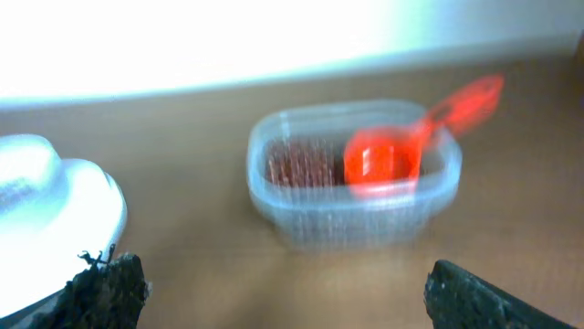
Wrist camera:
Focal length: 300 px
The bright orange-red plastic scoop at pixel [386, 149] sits 18.8 cm from the gripper's fingertips.
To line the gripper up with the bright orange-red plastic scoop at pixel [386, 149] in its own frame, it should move 8.3 cm to the right and 2.4 cm down.
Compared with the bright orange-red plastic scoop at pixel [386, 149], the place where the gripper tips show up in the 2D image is lower.
